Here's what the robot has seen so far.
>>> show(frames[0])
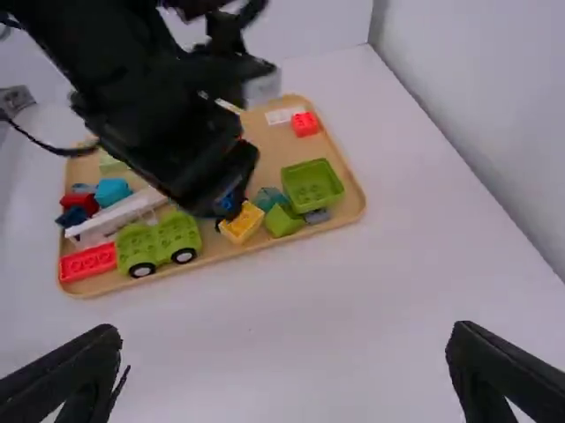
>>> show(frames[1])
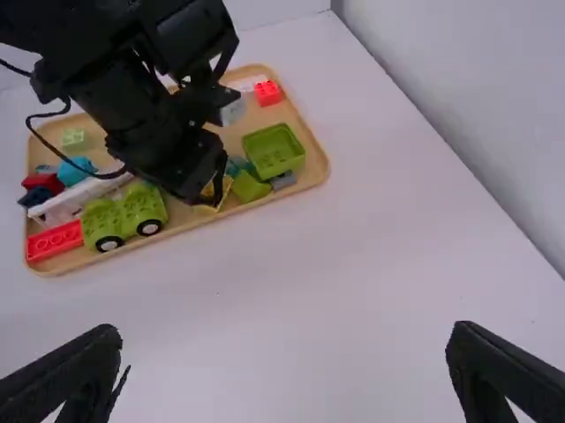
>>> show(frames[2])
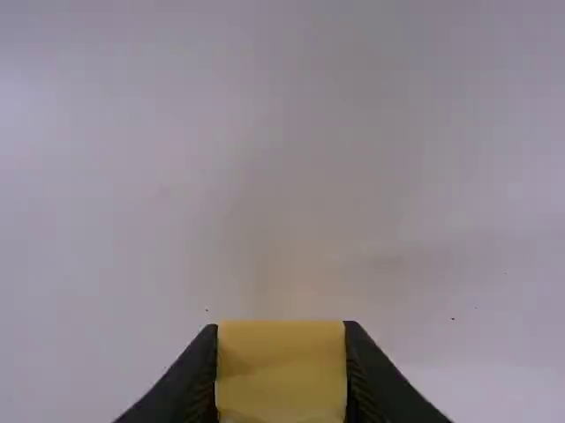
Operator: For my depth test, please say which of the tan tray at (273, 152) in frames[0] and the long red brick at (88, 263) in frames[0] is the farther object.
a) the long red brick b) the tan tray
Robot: b
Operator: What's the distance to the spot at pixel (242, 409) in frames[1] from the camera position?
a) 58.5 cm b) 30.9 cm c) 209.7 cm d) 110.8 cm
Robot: b
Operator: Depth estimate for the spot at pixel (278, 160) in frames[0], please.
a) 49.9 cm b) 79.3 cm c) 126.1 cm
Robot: a
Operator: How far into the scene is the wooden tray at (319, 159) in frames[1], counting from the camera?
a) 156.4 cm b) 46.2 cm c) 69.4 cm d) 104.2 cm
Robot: b
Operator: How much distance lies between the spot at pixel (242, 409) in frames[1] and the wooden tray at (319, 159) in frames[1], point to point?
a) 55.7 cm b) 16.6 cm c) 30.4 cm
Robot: c
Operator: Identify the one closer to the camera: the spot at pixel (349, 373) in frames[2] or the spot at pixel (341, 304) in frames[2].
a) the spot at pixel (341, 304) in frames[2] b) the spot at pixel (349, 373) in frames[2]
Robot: b
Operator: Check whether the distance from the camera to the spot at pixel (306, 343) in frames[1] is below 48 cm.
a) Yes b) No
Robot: a
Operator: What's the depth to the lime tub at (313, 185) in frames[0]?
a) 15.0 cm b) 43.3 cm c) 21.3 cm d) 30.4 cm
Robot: b
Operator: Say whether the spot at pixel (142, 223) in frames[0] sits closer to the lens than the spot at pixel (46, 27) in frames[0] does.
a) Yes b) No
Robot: b
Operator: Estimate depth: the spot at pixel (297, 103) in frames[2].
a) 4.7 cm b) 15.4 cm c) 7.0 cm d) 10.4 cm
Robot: d
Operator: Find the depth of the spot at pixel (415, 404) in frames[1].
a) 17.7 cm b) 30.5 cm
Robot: b
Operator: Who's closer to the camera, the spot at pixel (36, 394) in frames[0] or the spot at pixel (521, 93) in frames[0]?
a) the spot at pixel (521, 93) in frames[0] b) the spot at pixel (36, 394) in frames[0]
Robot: b
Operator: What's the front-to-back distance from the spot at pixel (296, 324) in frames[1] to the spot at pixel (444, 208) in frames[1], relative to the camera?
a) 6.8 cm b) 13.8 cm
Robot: a
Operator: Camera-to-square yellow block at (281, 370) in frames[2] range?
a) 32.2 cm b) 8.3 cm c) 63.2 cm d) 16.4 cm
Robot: b
